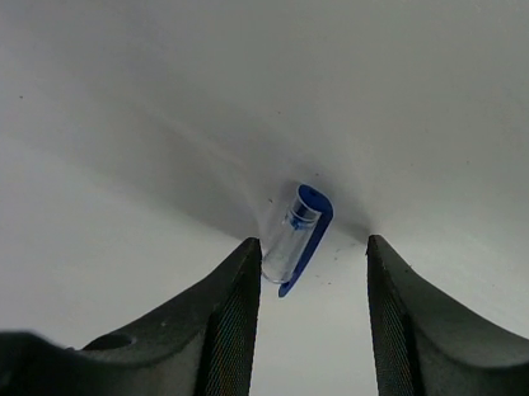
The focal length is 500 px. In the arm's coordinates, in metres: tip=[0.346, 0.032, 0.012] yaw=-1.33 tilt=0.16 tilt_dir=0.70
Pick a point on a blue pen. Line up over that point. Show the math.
Blue pen: at (310, 213)
Where the gripper would land: (311, 240)
Offset right in the picture ≈ 0.000 m
Offset up in the picture ≈ 0.013 m
Picture right, in the arm's axes = (cos(yaw), sin(yaw)) = (cos(-1.33), sin(-1.33)) = (0.238, -0.971)
Picture up, in the arm's axes = (-sin(yaw), cos(yaw)) = (0.971, 0.238)
Move = offset right × picture right + offset up × picture up = 0.000 × (0.238, -0.971) + 0.013 × (0.971, 0.238) = (0.013, 0.003) m
New position = tip + move = (0.346, 0.032) + (0.013, 0.003) = (0.359, 0.035) m
Distance to move = √(0.013² + 0.003²) = 0.013 m
Lined up to begin with (within 0.02 m)? 0.013 < 0.02, so yes
